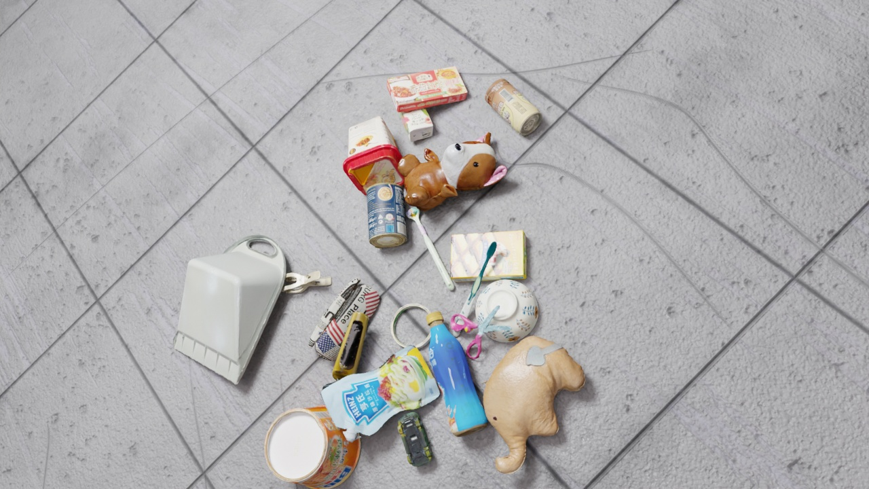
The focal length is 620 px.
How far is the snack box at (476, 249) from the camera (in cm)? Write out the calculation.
Edge pixels: (450, 257), (526, 254)
True span across the view ≈ 14.1 cm
Span in the image = √((526 - 450)² + (257 - 254)²) = 76 px
Distance = focal length · true span / span in the image = 620 · 14.1 / 76 = 115.0 cm
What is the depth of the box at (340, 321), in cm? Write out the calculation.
Edge pixels: (371, 287), (315, 351)
True span across the view ≈ 16.3 cm
Span in the image = √((371 - 315)² + (351 - 287)²) = 85 px
Distance = focal length · true span / span in the image = 620 · 16.3 / 85 = 118.9 cm
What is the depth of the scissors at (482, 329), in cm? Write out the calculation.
Edge pixels: (453, 331), (499, 306)
True span across the view ≈ 9.1 cm
Span in the image = √((499 - 453)² + (331 - 306)²) = 52 px
Distance = focal length · true span / span in the image = 620 · 9.1 / 52 = 108.5 cm
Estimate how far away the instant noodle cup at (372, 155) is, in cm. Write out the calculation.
Edge pixels: (365, 121), (365, 194)
True span across the view ≈ 14.8 cm
Span in the image = 194 - 121 = 73 px
Distance = focal length · true span / span in the image = 620 · 14.8 / 73 = 125.7 cm
